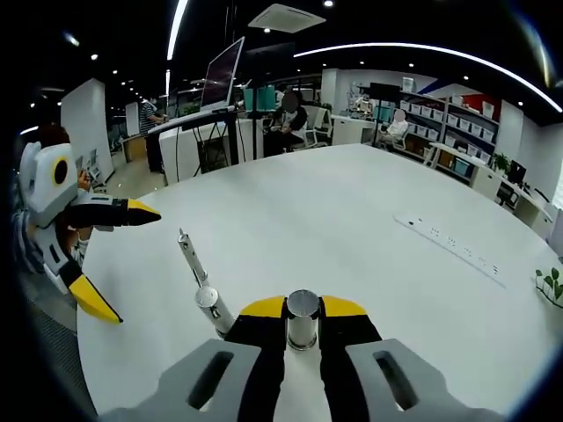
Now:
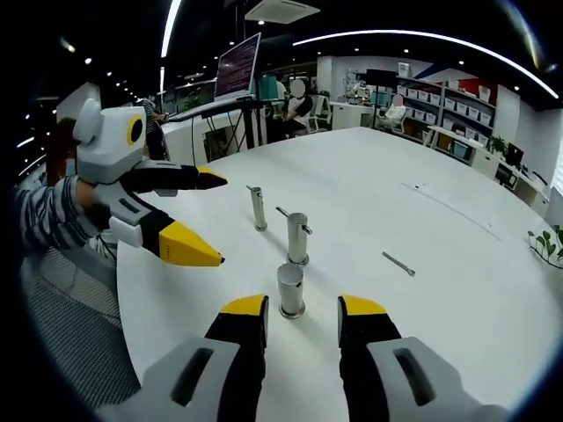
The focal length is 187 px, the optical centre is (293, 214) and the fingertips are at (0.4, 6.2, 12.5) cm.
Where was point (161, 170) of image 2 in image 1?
[94, 206]
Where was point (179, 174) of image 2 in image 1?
[110, 210]
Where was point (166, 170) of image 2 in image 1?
[99, 207]
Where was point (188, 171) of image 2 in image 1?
[120, 207]
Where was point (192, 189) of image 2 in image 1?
[125, 225]
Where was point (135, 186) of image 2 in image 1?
[72, 224]
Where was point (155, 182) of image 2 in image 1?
[87, 220]
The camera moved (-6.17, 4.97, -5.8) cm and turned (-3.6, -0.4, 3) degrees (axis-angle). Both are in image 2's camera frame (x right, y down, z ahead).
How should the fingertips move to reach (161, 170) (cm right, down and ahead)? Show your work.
Same point in image 1: (94, 206)
Lens distortion: too large to triangulate
Depth by eye ≈ 17.4 cm
Right of the camera ≈ -15.4 cm
Down from the camera ≈ -5.3 cm
Offset = (right, down, depth) − fingertips = (-15.4, -5.3, 17.4) − (0.4, 6.2, 12.5) = (-15.8, -11.5, 4.9) cm
Between the fingers? no
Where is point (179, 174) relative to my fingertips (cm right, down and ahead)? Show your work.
Same point in image 1: (110, 210)
Lens distortion: too large to triangulate
Depth by eye ≈ 19.1 cm
Right of the camera ≈ -13.8 cm
Down from the camera ≈ -4.9 cm
Offset = (right, down, depth) − fingertips = (-13.8, -4.9, 19.1) − (0.4, 6.2, 12.5) = (-14.2, -11.1, 6.6) cm
Between the fingers? no
